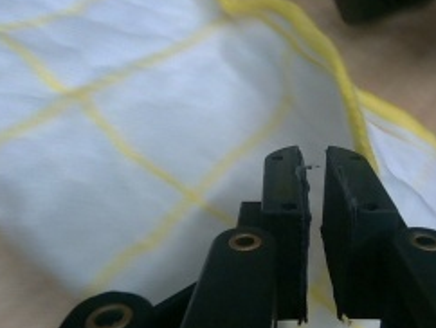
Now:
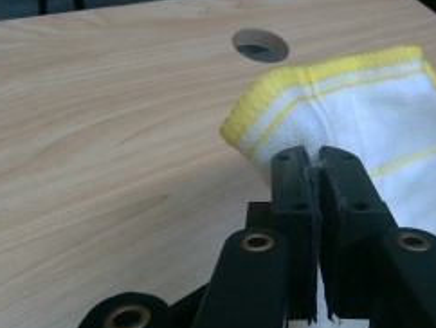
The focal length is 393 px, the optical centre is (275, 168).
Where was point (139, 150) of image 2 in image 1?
out of view
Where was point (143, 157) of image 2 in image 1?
out of view
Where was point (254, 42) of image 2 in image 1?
out of view
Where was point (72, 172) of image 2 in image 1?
out of view
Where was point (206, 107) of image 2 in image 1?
out of view
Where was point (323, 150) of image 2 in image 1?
moved
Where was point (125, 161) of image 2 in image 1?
out of view
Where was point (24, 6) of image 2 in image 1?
out of view
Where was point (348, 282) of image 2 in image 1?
on the gripper
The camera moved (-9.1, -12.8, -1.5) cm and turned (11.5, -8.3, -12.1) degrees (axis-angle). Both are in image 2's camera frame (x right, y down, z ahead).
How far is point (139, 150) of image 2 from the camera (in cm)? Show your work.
Same point in image 1: out of view, so can't triangulate
Depth by eye ≈ 23.7 cm
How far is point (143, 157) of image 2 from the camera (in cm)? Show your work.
Same point in image 1: out of view, so can't triangulate
Depth by eye ≈ 23.5 cm
